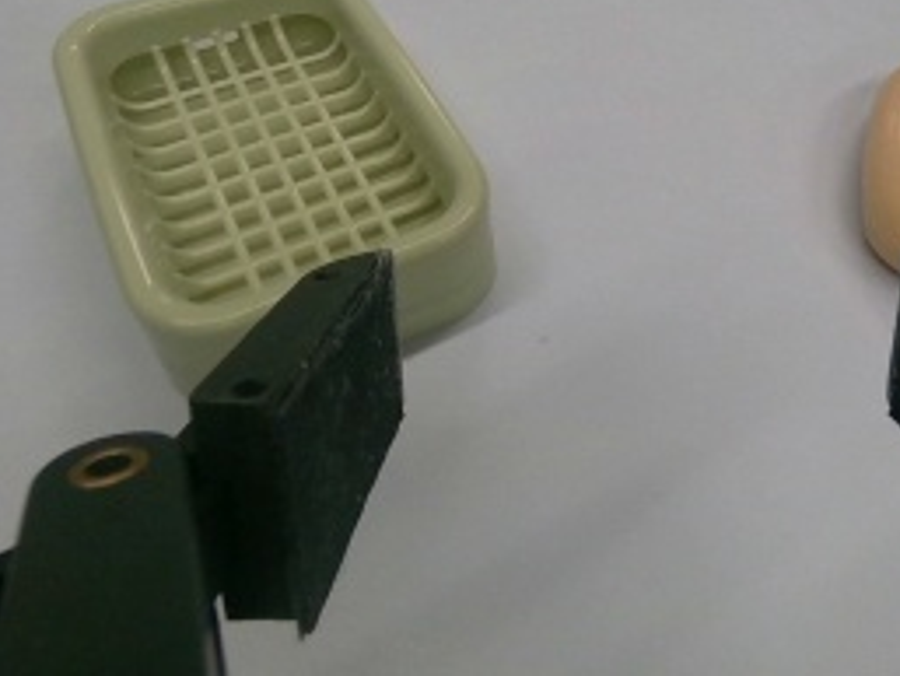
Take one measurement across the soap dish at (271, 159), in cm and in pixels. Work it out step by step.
Actual size: about 8.4 cm
Edge pixels: (99, 218), (450, 121)
Size in the image = sqrt((450 - 99)^2 + (218 - 121)^2) = 364 px
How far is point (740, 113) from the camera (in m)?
0.255
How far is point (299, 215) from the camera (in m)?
0.193
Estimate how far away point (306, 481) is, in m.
0.071
